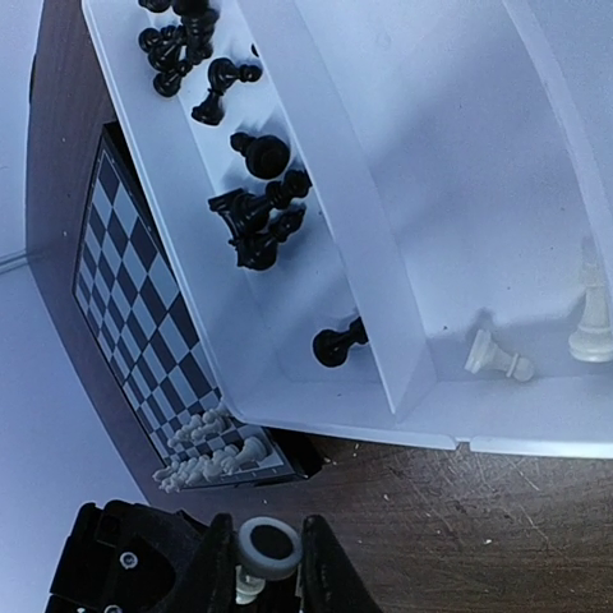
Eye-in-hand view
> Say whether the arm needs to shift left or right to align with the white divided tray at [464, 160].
Right.
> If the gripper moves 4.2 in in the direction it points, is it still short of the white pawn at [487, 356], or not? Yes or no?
No.
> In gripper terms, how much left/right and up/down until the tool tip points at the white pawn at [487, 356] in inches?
Right: 2.9 in, up: 0.7 in.
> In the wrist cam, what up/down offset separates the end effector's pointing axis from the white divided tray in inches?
Up: 3.1 in.
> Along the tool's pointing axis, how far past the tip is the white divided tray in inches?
2.9 in.
